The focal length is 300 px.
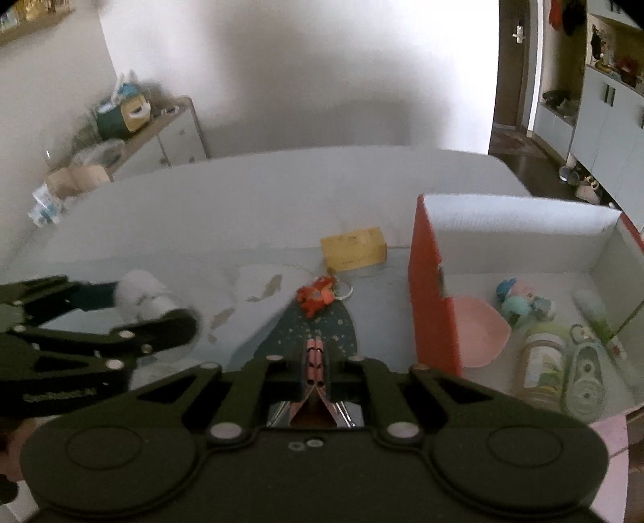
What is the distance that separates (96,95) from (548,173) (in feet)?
8.733

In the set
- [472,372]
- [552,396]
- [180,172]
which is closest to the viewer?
[552,396]

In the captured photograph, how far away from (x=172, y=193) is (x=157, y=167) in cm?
43.7

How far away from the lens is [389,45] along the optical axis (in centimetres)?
79.9

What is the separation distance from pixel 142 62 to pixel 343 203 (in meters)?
1.103

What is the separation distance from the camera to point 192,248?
387mm

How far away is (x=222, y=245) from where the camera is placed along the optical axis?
0.383 m

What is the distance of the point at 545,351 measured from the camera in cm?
18.3

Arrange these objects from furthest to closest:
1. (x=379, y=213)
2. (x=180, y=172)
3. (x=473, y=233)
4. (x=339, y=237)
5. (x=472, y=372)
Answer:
1. (x=180, y=172)
2. (x=379, y=213)
3. (x=339, y=237)
4. (x=473, y=233)
5. (x=472, y=372)

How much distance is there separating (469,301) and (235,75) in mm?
1094

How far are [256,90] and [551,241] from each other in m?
1.071

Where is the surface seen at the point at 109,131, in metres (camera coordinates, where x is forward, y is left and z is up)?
(0.725, 0.691, 0.485)

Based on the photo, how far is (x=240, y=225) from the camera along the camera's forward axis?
1.329ft

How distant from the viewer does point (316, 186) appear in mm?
449

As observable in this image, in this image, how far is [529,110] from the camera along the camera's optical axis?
5.971 ft

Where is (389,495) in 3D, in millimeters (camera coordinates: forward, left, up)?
(40, -12, -36)

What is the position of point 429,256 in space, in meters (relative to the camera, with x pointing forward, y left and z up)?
(0.214, -0.082, 0.017)

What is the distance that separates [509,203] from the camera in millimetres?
231

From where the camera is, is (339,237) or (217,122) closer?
(339,237)

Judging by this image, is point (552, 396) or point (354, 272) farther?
point (354, 272)

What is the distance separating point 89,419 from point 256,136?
1219 mm

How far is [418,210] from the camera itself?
24.0 centimetres
